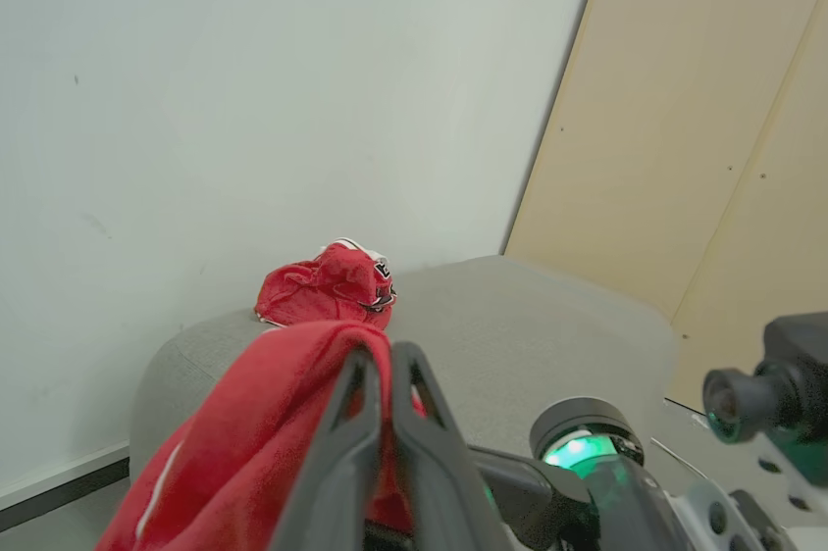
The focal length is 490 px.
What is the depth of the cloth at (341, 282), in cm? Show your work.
Actual span ~ 16.2 cm
Edge pixels: (265, 280), (391, 284)
Span in pixels = sqrt((391 - 265)**2 + (284 - 280)**2) = 126 px
Distance from the camera = focal length * actual span / span in pixels = 490 * 16.2 / 126 = 63.0 cm
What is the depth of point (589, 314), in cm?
92.3
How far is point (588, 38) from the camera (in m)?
1.471
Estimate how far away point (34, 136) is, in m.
0.500
